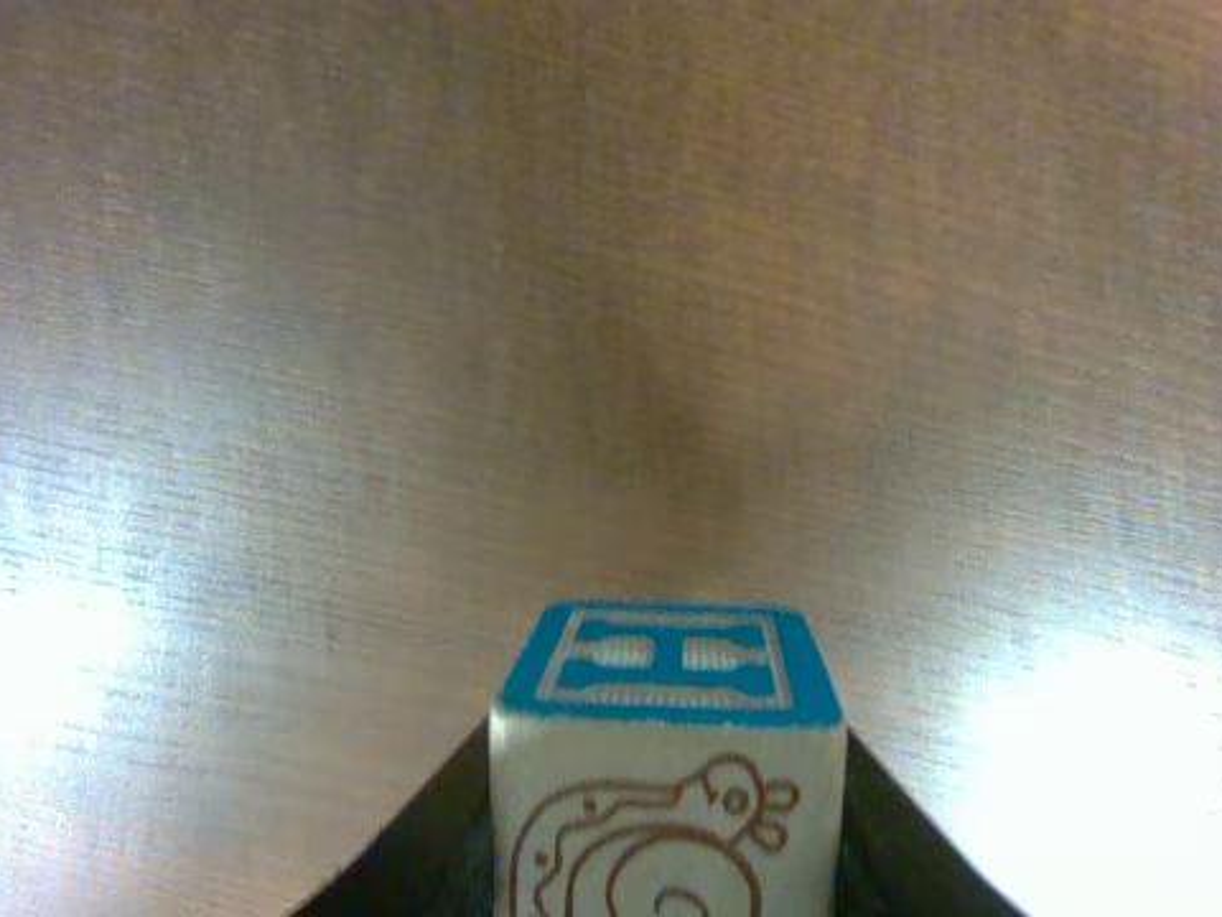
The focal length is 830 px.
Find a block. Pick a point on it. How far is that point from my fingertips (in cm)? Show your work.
Where the fingertips would meet: at (658, 759), depth ~ 9.5 cm
Block: at (670, 737), depth ~ 6.9 cm
Ahead = object depth - fingertip depth = 6.9 - 9.5 = -2.6 cm
Right of the fingertips ~ 0.1 cm
Down from the fingertips ~ -1.1 cm
Total distance = sqrt(ahead**2 + right**2 + down**2) = sqrt((-2.6)**2 + 0.1**2 + (-1.1)**2) = 2.8 cm
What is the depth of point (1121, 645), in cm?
11.1
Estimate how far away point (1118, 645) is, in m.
0.11
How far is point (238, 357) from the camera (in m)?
0.11
